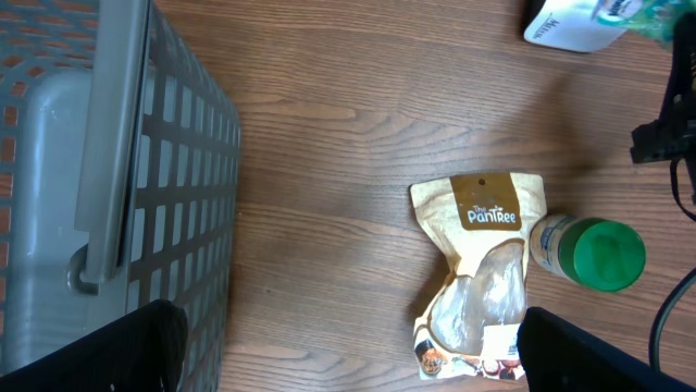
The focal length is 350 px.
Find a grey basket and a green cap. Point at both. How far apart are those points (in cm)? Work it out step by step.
Grey basket: at (122, 134), depth ≈ 12.7 cm
Green cap: at (603, 248), depth ≈ 32.0 cm
Gap in the image plane ≈ 32.2 cm
Depth gap = 32.0 - 12.7 = 19.3 cm
Total distance = √(gap in the image plane² + depth gap²) = √(32.2² + 19.3²) = 37.5 cm
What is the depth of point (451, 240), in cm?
35.3
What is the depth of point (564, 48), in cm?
39.1
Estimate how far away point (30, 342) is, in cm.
38.7
